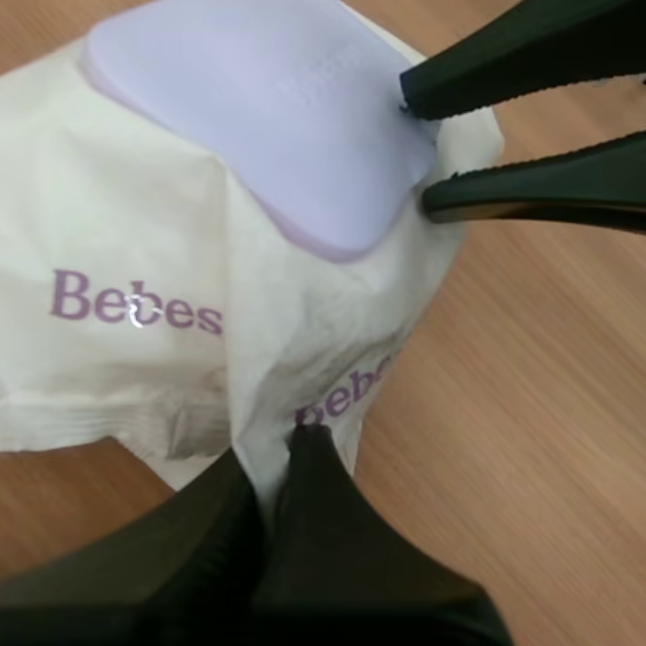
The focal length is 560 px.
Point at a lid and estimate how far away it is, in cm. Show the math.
Location: (259, 95)
Edge pixels: (161, 0), (409, 193)
Size in pixels = √((409 − 161)² + (193 − 0)²) = 314 px
True size ≈ 7.8 cm
Depth = focal length × true size ÷ size in pixels = 560 × 7.8 ÷ 314 = 13.9 cm
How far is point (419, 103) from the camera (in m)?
0.132
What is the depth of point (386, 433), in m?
0.187
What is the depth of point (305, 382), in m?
0.118
